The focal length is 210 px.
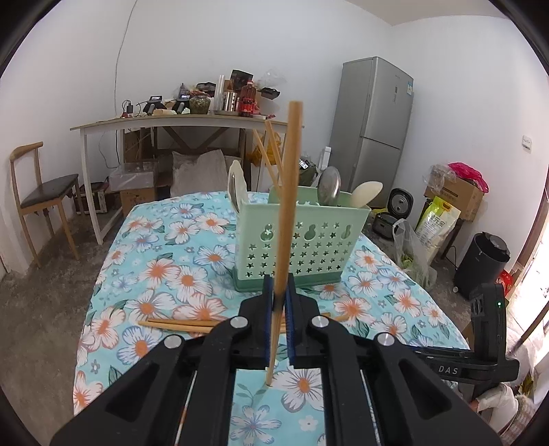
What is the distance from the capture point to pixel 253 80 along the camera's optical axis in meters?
1.718

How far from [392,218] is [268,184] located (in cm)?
111.0

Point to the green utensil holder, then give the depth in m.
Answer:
(302,240), 0.276 m

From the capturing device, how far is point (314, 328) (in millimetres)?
75

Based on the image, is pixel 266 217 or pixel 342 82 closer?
pixel 266 217

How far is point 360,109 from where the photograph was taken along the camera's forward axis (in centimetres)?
166.6

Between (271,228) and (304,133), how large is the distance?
86.46 inches

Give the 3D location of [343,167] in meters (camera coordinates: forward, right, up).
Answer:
(2.025, 0.711, 0.655)

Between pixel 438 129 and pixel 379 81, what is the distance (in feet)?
2.491

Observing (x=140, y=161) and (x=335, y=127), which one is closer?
(x=140, y=161)

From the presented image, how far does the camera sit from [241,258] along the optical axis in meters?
0.269

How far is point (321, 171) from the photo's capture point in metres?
2.248

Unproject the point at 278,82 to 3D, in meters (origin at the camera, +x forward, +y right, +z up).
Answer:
(1.638, 0.034, 1.411)

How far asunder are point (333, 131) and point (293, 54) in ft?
3.300

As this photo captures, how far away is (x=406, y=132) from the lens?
1786mm

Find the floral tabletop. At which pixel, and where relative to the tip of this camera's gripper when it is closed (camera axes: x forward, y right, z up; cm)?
[164,274], offset (13.9, -15.8, -2.7)

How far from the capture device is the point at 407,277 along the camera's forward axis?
0.372m

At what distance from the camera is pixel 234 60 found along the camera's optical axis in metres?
1.563

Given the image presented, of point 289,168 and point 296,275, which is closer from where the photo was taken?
point 289,168
